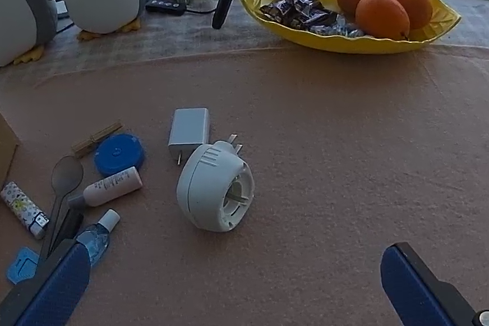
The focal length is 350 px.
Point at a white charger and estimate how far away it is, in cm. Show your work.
Position in the image: (188, 129)
Opposite edges: (168, 136), (209, 136)
Apparent size = 209 - 168 = 41 px
Actual size ≈ 3.8 cm
Distance = focal length × actual size / apparent size = 350 × 3.8 / 41 = 32.4 cm
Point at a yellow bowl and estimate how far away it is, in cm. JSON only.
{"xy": [344, 42], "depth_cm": 35.3}
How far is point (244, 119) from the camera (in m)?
0.352
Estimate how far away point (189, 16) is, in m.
0.500
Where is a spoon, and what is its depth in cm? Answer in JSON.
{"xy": [63, 182], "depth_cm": 31.1}
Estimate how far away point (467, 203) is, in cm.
26.7
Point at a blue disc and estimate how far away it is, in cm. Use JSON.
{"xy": [119, 155], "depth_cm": 31.8}
